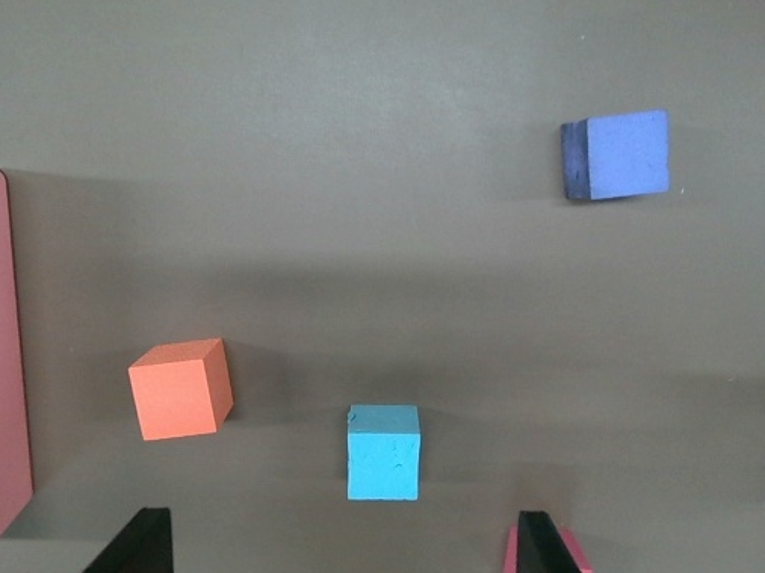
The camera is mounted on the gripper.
> Swiping the orange block at (179, 380) toward the gripper: right or left, from the camera's view?
right
> Which direction, as seen by the camera, would carry the orange block at (179, 380) toward the blue block at (616, 153) rather than away from it: left or right?
right
> If the blue block at (616, 153) were pushed a little toward the right edge of the frame, would it get farther from the centre?
yes
